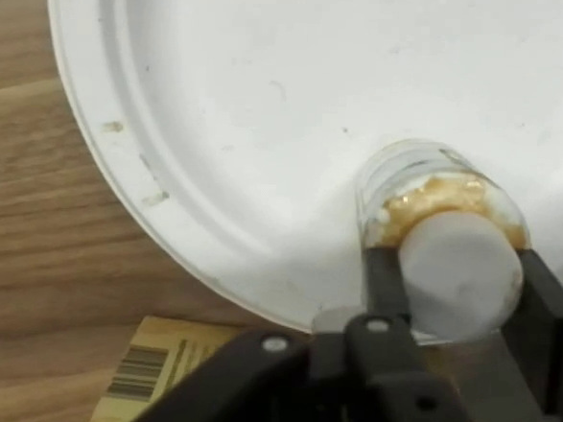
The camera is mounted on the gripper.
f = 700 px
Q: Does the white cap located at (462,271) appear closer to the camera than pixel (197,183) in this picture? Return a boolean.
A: True
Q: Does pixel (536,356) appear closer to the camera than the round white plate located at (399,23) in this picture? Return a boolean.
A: True
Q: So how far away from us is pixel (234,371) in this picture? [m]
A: Estimated at 0.113 metres.
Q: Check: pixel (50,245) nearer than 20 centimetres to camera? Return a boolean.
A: False
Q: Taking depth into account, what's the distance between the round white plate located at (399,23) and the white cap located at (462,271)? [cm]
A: Estimated: 10.6 centimetres.
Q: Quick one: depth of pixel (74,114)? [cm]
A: Roughly 22.1 centimetres.
